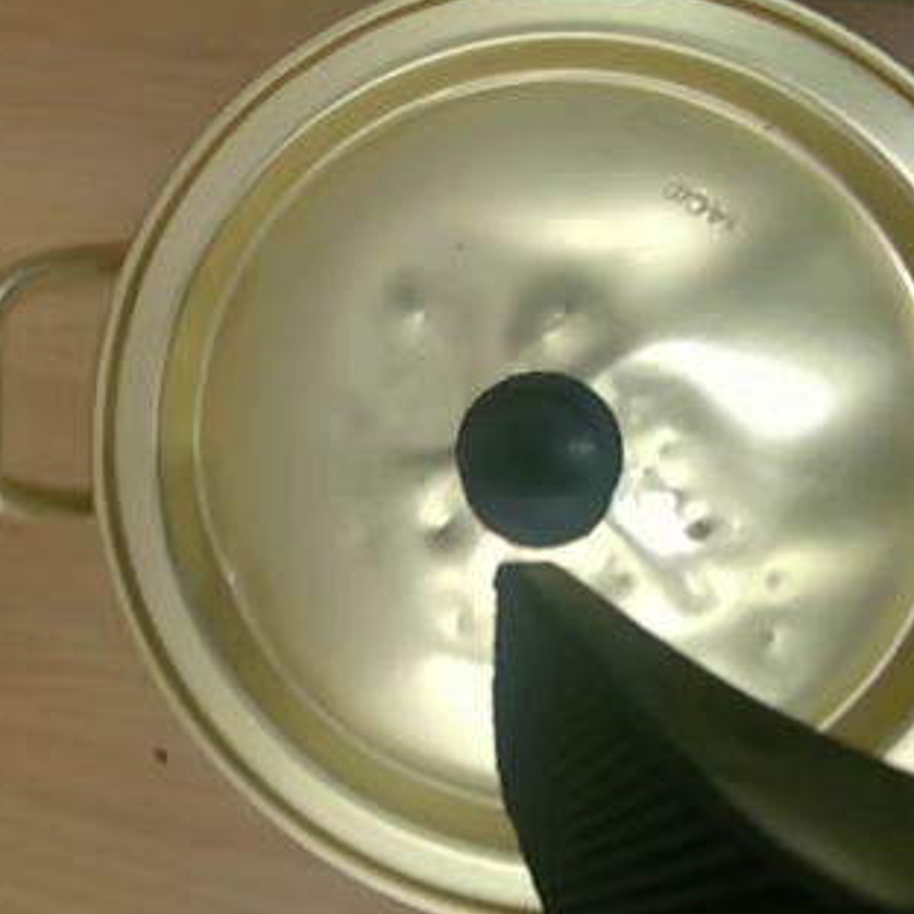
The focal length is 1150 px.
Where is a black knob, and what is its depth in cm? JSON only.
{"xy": [540, 458], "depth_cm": 17.7}
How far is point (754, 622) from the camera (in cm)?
19.3
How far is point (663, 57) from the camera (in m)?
0.194
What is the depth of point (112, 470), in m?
0.218
